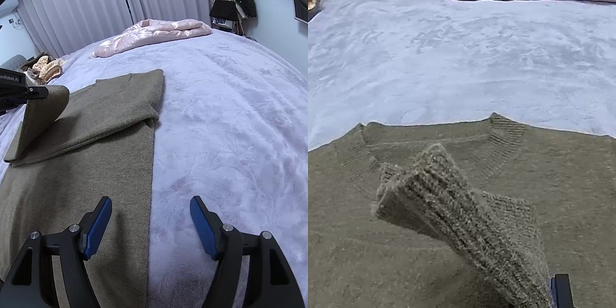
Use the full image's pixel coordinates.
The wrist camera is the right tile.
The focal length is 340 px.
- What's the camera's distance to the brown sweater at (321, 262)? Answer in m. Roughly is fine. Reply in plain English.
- The brown sweater at (321, 262) has a depth from the camera of 0.24 meters.
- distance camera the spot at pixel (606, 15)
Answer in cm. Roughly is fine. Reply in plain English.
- Seen from the camera, the spot at pixel (606, 15) lies at a depth of 47 centimeters.
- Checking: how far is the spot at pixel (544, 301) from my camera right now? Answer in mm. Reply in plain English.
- The camera sees the spot at pixel (544, 301) at a depth of 91 millimeters.
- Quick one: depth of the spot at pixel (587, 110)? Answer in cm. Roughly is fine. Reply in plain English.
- Relative to the camera, the spot at pixel (587, 110) sits at a depth of 32 centimeters.
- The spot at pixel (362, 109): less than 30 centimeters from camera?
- No.
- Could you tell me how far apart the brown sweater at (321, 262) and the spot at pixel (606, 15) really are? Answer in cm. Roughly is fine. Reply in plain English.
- Measured in 3D, the distance from the brown sweater at (321, 262) to the spot at pixel (606, 15) is 51 centimeters.
